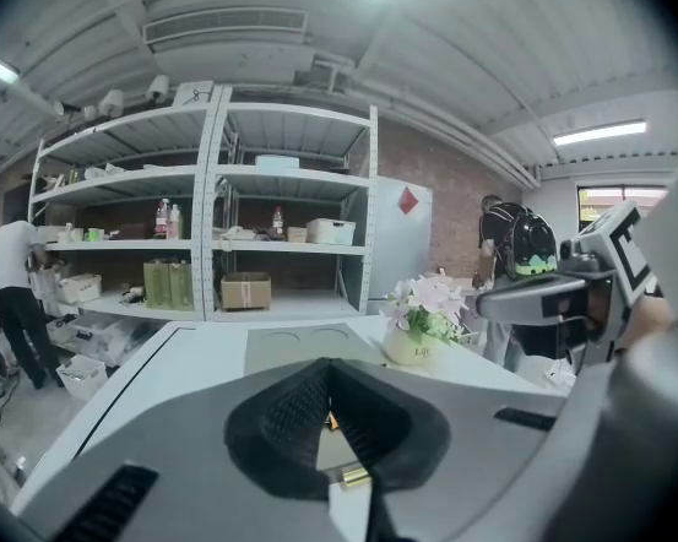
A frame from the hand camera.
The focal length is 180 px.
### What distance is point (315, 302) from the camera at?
The range from the camera to point (315, 302) is 132.5 cm.

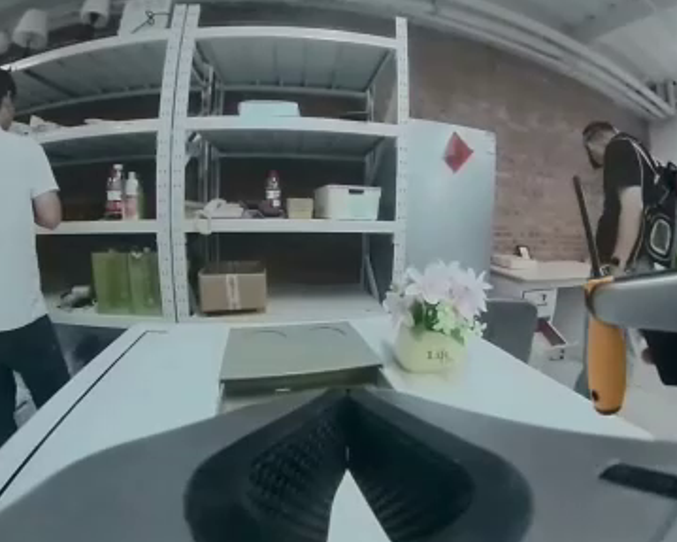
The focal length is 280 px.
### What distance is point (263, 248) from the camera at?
The range from the camera to point (263, 248) is 176.2 cm.

